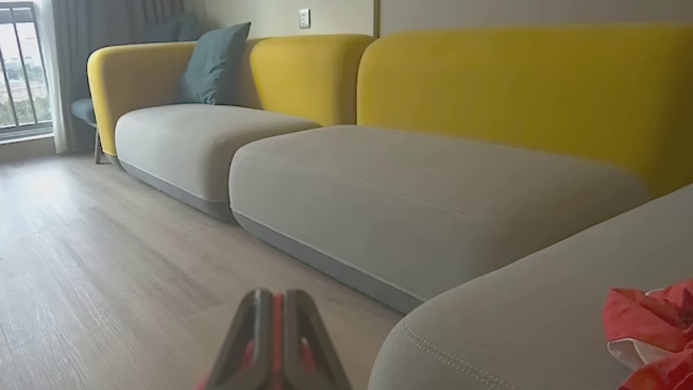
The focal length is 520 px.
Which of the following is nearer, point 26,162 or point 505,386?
point 505,386

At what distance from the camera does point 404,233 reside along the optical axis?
1.157 m

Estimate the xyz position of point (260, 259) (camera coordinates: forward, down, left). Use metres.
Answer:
(1.590, 0.202, 0.272)

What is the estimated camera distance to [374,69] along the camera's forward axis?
6.172 feet

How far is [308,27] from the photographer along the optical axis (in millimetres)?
2483

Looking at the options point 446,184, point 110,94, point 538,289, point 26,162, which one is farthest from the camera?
point 26,162

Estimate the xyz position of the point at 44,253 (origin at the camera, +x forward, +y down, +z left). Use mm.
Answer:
(1623, 192, 1016)

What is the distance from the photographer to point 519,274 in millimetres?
718

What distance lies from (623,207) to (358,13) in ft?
4.689

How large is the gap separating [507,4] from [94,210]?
170.9cm

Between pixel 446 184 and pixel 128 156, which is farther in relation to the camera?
pixel 128 156

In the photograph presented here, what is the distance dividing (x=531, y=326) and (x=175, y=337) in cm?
86.6

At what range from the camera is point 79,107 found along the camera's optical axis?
283.7 cm

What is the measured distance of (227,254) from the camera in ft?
5.317

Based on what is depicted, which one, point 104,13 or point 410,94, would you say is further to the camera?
point 104,13

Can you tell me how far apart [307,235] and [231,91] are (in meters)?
1.208

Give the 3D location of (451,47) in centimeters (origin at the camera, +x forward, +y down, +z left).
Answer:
(166.2, -45.0, -31.2)

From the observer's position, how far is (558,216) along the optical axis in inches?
41.18

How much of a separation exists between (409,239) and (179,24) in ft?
7.965

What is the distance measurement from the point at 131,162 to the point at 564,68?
1825mm

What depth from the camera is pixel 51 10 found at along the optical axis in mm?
2798

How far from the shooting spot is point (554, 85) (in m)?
1.411

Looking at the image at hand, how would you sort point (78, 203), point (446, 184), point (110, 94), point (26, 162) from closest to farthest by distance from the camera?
point (446, 184), point (78, 203), point (110, 94), point (26, 162)
